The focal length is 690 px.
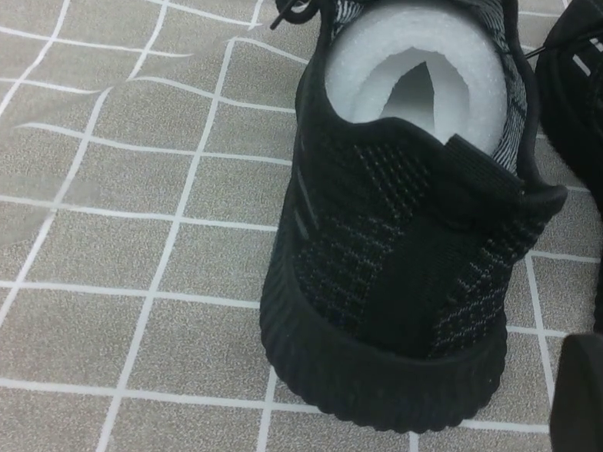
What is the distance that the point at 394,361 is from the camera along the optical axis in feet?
0.67

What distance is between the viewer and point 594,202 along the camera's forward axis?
30.2 cm

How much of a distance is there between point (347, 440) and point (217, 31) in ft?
0.79

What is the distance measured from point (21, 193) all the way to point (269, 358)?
131 mm

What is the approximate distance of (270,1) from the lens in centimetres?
40.4

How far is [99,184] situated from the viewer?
29.7 cm

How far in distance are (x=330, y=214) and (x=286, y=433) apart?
75 millimetres

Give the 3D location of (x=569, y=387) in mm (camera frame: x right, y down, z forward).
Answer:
(44, 26, 111)

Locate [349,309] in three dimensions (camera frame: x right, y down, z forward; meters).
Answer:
(0.014, 0.025, 0.203)

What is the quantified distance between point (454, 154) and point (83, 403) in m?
0.15

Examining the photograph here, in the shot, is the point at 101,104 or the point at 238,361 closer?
the point at 238,361

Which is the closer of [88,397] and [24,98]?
[88,397]

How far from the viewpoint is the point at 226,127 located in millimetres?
324

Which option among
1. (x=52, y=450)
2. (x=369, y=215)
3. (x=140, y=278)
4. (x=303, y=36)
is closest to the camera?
(x=369, y=215)

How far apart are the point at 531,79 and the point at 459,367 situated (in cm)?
9.9

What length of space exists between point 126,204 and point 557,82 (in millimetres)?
204

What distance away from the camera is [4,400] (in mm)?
231

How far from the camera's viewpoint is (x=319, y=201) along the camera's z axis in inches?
8.26

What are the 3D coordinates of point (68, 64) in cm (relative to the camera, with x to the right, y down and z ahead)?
(-11.6, -8.0, 35.5)

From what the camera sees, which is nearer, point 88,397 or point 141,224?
point 88,397

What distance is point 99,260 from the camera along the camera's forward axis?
27.1 cm

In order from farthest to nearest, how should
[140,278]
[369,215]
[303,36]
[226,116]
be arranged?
[303,36], [226,116], [140,278], [369,215]

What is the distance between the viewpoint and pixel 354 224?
0.654 feet
